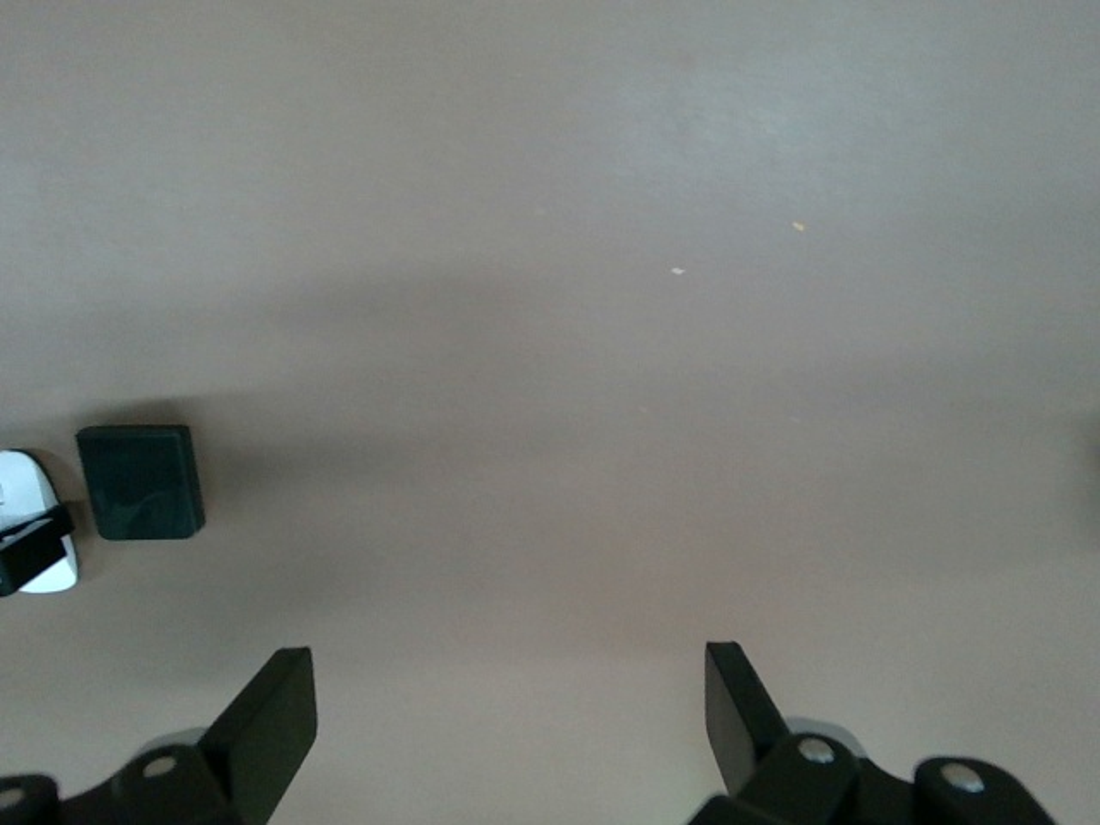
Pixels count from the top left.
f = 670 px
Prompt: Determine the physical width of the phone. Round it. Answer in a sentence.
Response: Side to side, the width of the phone is about 8 centimetres.

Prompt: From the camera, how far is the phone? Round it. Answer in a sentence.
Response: The phone has a depth from the camera of 46 centimetres.

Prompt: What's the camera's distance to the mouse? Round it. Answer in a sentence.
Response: The mouse appears at a camera distance of 46 centimetres.

